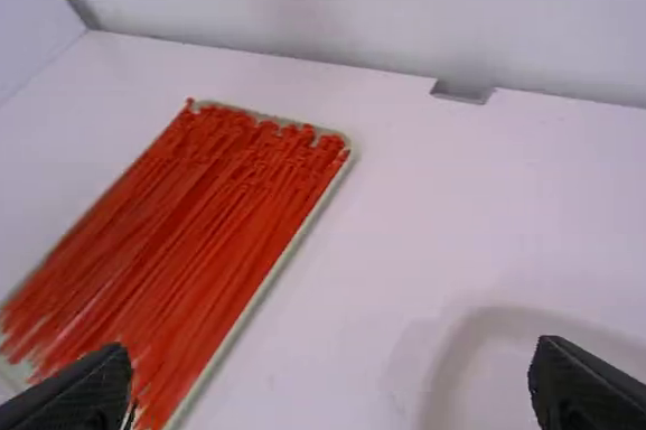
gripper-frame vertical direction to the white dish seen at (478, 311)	down
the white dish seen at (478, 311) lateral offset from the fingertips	0.114 m right
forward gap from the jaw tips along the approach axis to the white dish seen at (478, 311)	0.200 m
